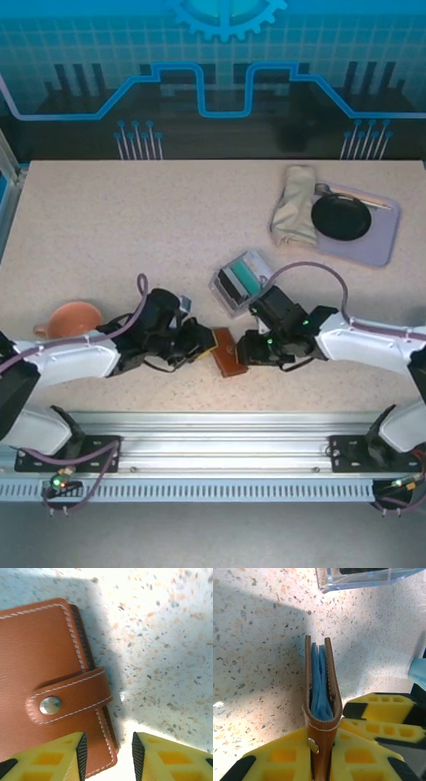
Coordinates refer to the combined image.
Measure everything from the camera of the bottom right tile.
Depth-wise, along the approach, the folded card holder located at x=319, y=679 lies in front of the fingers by 8 mm.
